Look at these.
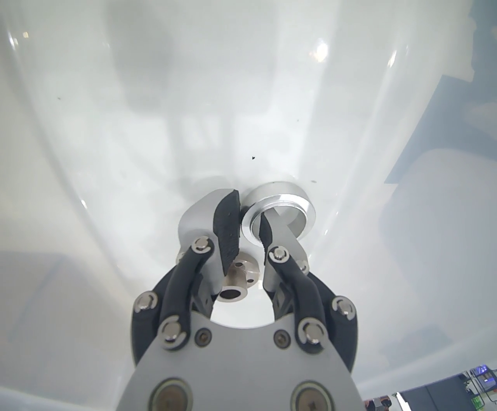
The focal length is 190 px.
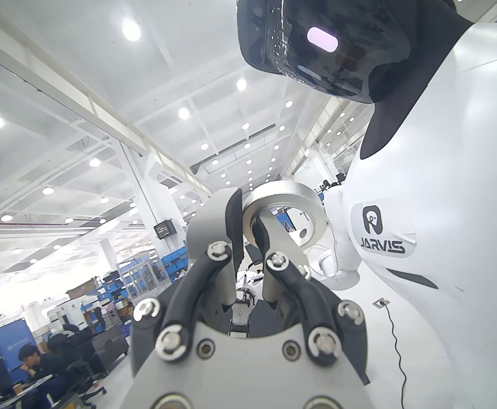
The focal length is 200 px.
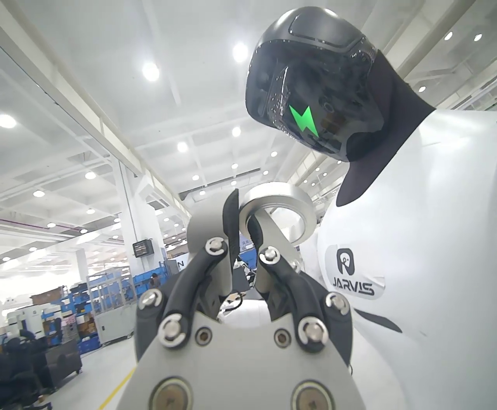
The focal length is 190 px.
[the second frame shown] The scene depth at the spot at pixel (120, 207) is 696.6 cm.
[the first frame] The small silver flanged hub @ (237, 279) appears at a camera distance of 14.9 cm.
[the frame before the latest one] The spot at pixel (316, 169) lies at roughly 821.8 cm from the camera.
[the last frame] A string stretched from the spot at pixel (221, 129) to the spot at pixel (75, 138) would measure 374.4 cm.
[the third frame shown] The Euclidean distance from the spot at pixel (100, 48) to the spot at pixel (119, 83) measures 72.3 cm.
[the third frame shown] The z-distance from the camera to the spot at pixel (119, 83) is 374.0 cm.
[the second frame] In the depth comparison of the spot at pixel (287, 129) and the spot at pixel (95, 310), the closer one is the spot at pixel (95, 310).
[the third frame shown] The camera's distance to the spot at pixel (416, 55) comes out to 430.1 cm.
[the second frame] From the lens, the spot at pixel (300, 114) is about 775.8 cm away.
